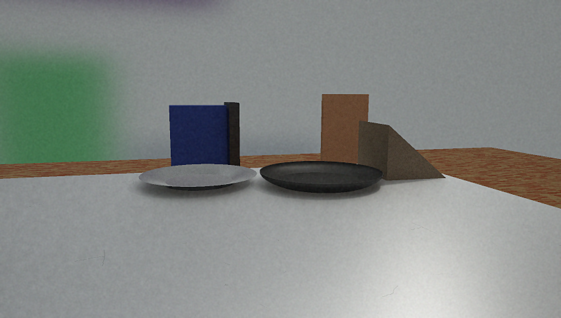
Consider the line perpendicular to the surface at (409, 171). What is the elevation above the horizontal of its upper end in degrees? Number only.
0
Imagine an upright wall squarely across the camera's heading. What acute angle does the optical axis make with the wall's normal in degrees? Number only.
9
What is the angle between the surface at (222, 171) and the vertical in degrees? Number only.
73
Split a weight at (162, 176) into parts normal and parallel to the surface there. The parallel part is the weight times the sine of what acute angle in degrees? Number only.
19
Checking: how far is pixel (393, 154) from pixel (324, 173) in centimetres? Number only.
14
